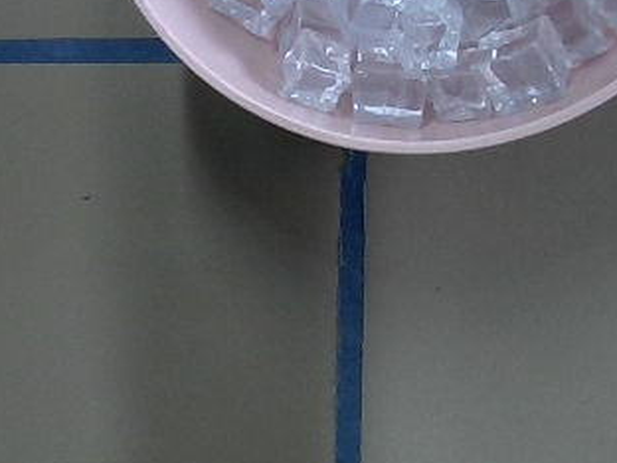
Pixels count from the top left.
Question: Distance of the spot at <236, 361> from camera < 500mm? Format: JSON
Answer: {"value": true}

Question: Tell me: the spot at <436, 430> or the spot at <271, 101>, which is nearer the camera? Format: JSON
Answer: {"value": "spot at <271, 101>"}

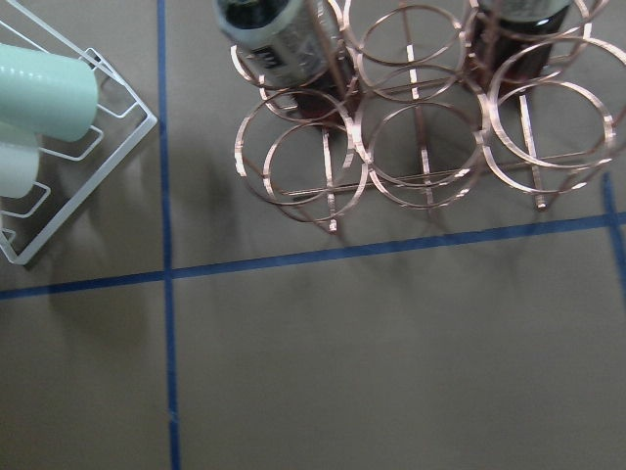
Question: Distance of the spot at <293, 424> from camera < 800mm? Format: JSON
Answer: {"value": true}

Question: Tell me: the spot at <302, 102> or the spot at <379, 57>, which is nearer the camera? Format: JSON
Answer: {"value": "spot at <302, 102>"}

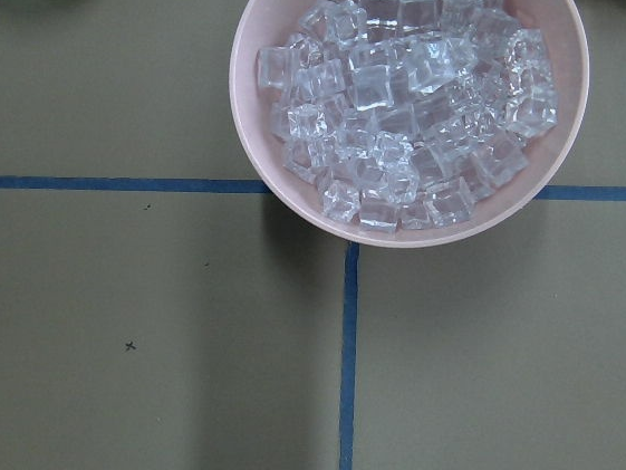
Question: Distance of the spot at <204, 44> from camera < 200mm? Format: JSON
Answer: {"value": false}

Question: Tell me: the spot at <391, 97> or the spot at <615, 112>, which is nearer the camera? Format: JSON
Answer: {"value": "spot at <391, 97>"}

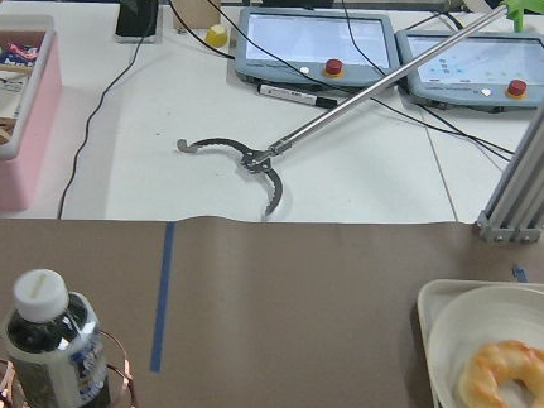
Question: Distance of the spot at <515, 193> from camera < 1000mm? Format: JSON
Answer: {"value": true}

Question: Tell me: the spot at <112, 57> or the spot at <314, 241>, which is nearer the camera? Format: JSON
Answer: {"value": "spot at <314, 241>"}

